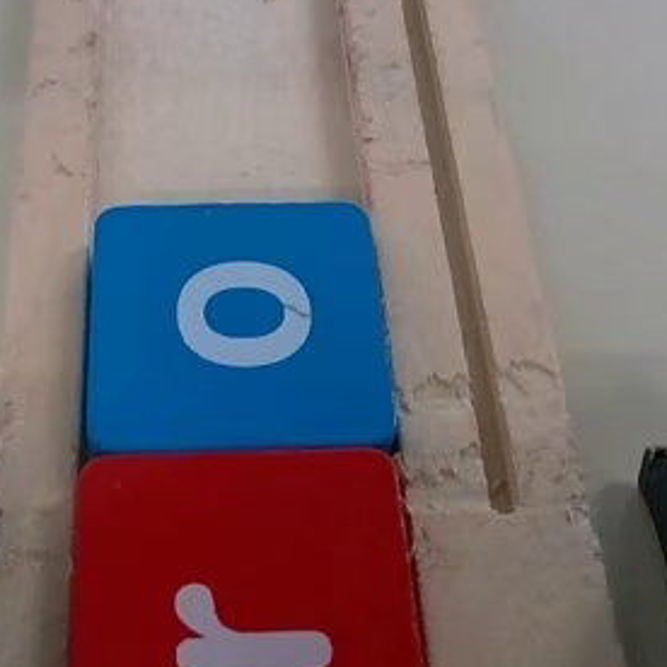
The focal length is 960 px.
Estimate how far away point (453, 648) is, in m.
0.087
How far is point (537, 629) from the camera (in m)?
0.087
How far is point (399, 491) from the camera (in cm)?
9.0
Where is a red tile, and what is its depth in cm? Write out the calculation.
Location: (247, 663)
Opposite edges: (70, 630), (418, 617)
Apparent size = sqrt((418 - 70)**2 + (630 - 617)**2) = 348 px
Physical size ~ 3.0 cm
Distance = focal length * physical size / apparent size = 960 * 3.0 / 348 = 8.3 cm
